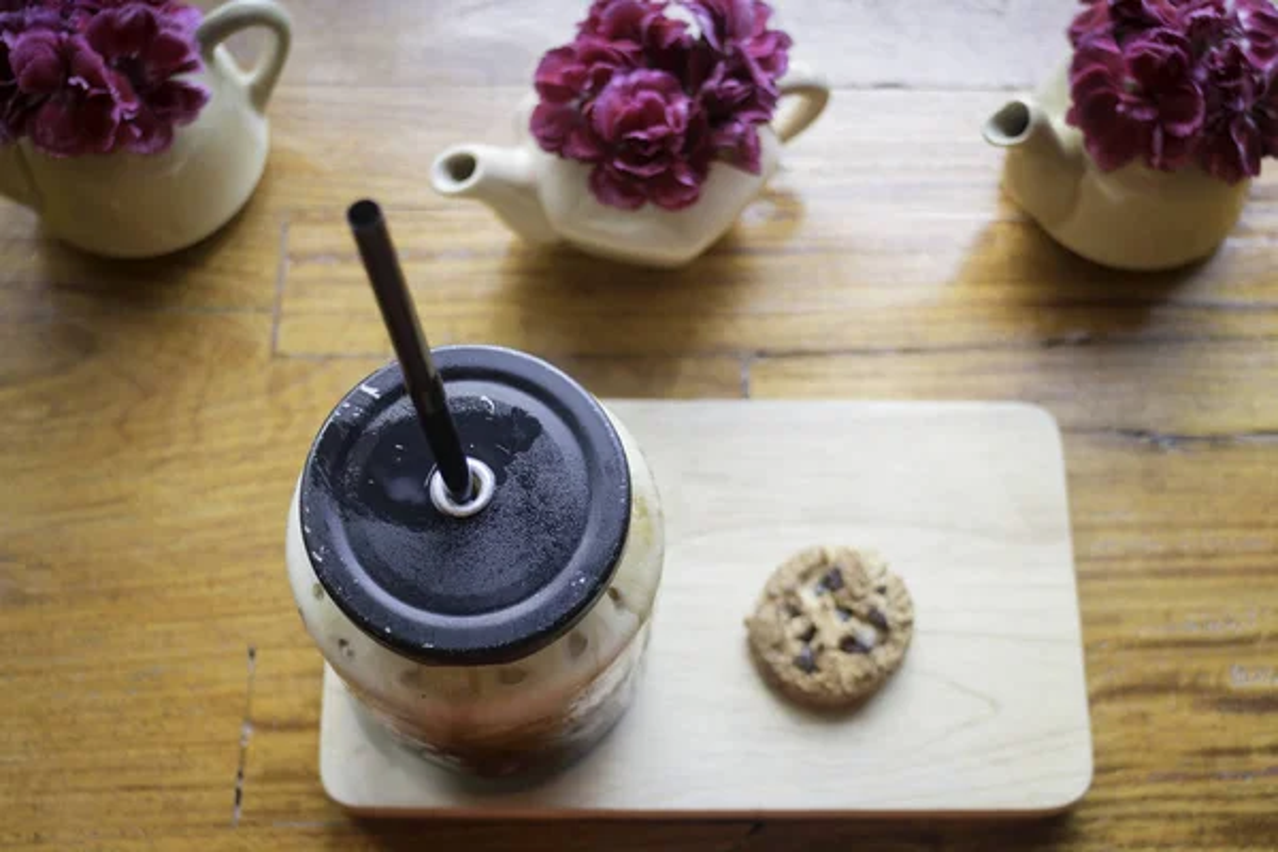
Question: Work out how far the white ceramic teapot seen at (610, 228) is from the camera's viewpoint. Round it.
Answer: Approximately 62 cm.

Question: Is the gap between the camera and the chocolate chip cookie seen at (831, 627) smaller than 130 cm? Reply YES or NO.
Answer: YES.

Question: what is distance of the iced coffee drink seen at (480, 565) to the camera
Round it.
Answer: Approximately 48 cm.

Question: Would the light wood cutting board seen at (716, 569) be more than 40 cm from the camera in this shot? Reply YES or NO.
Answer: YES.

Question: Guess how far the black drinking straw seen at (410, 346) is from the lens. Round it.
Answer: Approximately 43 cm.

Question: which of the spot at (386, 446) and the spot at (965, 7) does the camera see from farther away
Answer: The spot at (965, 7).

